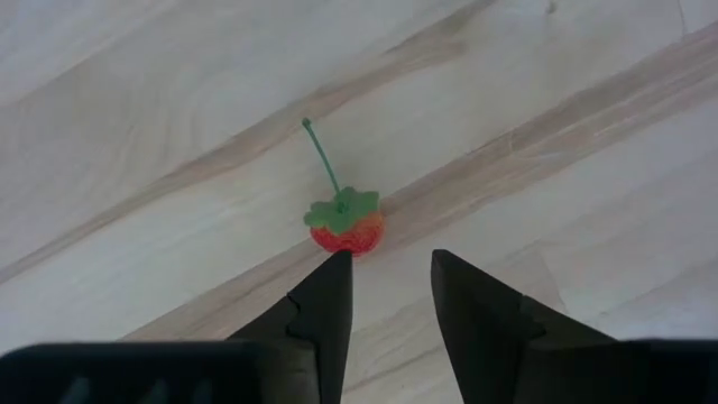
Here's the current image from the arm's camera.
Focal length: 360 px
The spot at pixel [544, 294] and the spot at pixel [477, 361]: which of them is farther from the lens?
The spot at pixel [544, 294]
At what distance from the camera does the spot at pixel [21, 276] appear in mm?
Around 141 millimeters
Tell me the distance from the camera to the spot at pixel [145, 264]. I need it in mm.
Around 142 millimeters
Please report the distance between the lens and the spot at pixel [362, 247]. I need it in mm.
Around 129 millimeters
What's the distance from my viewpoint to the spot at pixel [213, 51] in mm?
Around 125 millimeters
